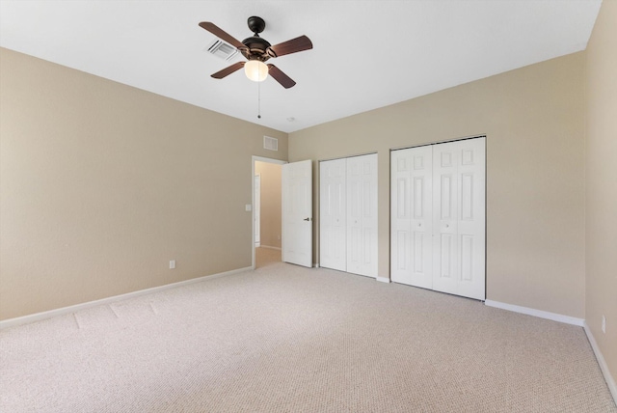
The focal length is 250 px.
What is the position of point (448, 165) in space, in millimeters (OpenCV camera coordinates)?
(1907, -557, 3428)

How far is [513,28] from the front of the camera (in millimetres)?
2244

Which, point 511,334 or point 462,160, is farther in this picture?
point 462,160

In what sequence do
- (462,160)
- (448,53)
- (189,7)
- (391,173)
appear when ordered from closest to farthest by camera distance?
(189,7), (448,53), (462,160), (391,173)

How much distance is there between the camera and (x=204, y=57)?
2703 millimetres

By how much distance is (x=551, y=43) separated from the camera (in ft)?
8.03

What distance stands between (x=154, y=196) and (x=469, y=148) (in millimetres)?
4305

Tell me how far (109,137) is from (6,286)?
73.4 inches

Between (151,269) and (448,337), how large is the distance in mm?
3704

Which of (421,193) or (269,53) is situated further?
(421,193)

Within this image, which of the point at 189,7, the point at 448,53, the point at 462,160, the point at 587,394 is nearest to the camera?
the point at 587,394

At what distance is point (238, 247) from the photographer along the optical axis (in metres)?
4.53

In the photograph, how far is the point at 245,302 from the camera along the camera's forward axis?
125 inches

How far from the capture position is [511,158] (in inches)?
116

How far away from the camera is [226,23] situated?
223 cm

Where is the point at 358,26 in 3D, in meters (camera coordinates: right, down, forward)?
(0.44, -1.60, 2.24)

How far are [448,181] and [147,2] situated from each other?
3707 millimetres

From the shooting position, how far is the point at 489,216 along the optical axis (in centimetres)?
309

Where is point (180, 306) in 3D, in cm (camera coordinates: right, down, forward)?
(-156, 122, 307)

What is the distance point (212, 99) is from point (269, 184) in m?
3.51

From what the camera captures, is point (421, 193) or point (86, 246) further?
point (421, 193)

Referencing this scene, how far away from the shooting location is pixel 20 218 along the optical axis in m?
2.62

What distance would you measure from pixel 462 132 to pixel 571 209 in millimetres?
1402
